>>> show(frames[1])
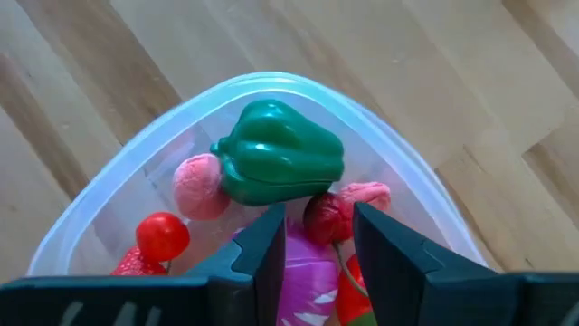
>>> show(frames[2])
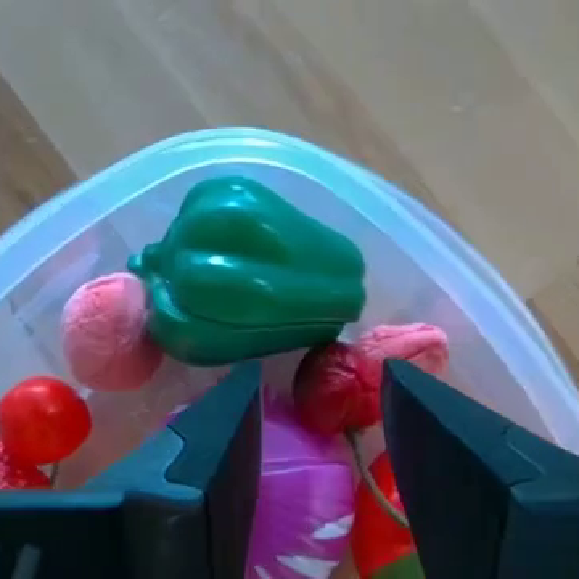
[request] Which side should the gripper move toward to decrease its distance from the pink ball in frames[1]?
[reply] left
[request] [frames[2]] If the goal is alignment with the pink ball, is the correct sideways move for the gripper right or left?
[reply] left
